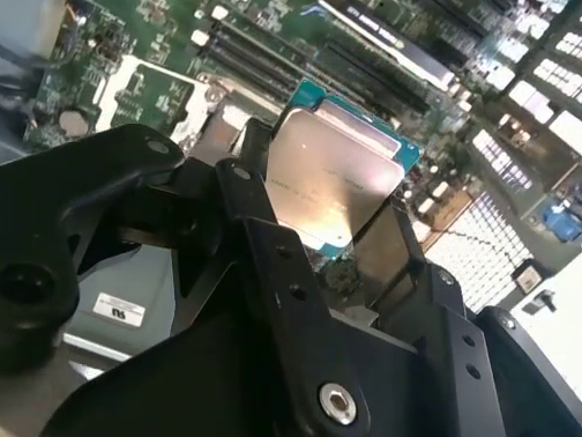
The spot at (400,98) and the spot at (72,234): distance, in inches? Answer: Approximately 11.3 inches.
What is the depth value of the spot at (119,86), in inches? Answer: Roughly 11.5 inches.
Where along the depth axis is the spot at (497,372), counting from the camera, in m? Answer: The camera is 0.104 meters from the spot at (497,372).
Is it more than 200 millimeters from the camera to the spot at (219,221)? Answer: nope
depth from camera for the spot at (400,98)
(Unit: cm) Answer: It's 32.7 centimeters away.
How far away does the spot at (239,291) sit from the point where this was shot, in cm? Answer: Roughly 8.4 centimeters.
